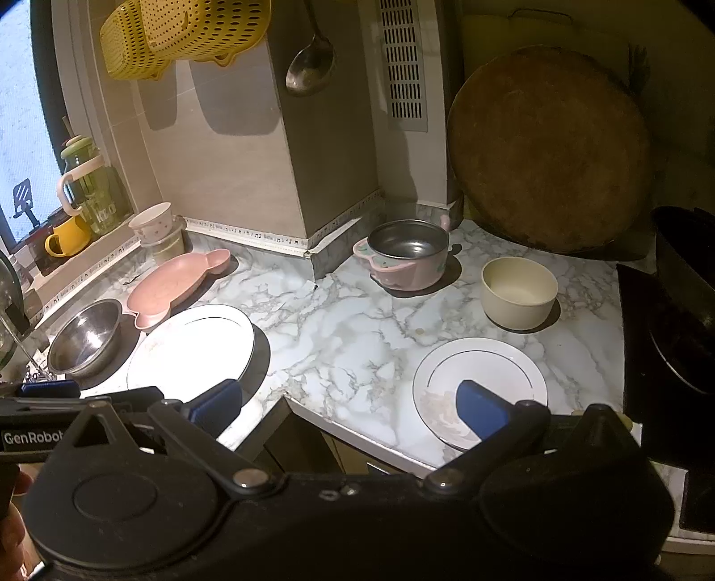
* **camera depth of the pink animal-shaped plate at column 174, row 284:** 630mm
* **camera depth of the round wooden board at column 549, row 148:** 432mm
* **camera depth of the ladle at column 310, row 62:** 358mm
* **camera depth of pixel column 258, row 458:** 376mm
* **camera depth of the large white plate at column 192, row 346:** 462mm
